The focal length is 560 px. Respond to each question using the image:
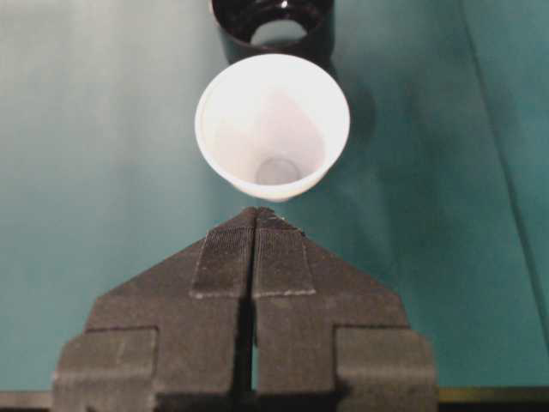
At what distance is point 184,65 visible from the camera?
1.299ft

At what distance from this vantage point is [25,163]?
375 mm

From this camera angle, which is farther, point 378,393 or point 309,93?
point 309,93

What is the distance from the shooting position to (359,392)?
77mm

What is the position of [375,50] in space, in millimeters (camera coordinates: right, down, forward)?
(73, -115, 392)

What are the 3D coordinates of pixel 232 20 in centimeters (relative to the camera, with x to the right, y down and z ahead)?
(-2.7, -13.7, 39.3)

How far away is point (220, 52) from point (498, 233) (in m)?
0.224

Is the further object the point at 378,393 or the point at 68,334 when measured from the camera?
the point at 68,334

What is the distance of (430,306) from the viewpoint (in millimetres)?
327

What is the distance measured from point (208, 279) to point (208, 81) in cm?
31.2

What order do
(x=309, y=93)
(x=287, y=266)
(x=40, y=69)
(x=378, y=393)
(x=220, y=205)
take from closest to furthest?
(x=378, y=393) < (x=287, y=266) < (x=309, y=93) < (x=220, y=205) < (x=40, y=69)

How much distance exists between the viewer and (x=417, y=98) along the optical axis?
376 mm

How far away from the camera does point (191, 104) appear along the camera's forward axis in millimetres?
384

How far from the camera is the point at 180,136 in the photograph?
37.6 cm

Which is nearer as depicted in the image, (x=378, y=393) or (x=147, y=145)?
(x=378, y=393)

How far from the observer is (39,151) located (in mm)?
378

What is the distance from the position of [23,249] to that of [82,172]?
0.061 metres

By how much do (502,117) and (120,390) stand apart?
0.350 meters

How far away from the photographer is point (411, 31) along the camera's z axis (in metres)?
0.396

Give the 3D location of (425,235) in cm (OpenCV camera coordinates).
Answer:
(9.5, 1.3, 34.2)

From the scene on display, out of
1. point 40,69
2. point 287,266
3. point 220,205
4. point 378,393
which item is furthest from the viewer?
point 40,69

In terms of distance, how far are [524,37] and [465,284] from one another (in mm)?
186

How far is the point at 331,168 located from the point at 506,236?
0.115m
